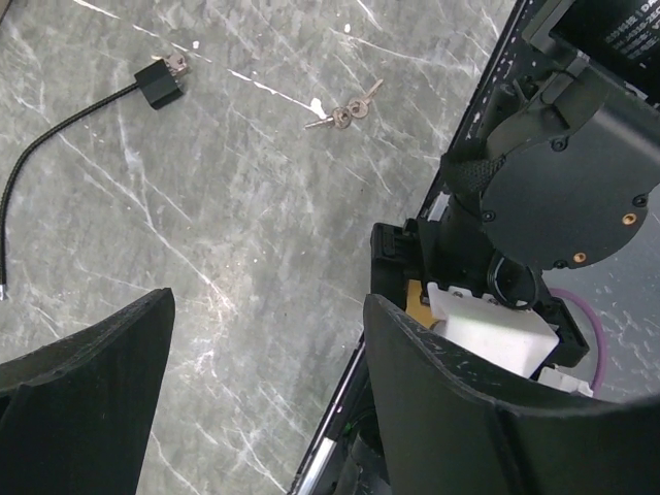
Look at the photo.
what depth is point (240, 140) at
1) 40.7 cm 2) 65.9 cm
1)
what depth is point (68, 357) at
1) 14.7 cm 2) 2.6 cm 3) 8.3 cm 4) 4.6 cm
3)
what depth is point (167, 283) at
1) 39.6 cm 2) 61.7 cm
1)
what depth is point (332, 272) at
1) 41.4 cm 2) 74.3 cm
1)
what depth is point (23, 438) at
1) 40.5 cm 2) 21.5 cm 3) 6.0 cm 4) 11.4 cm
3)
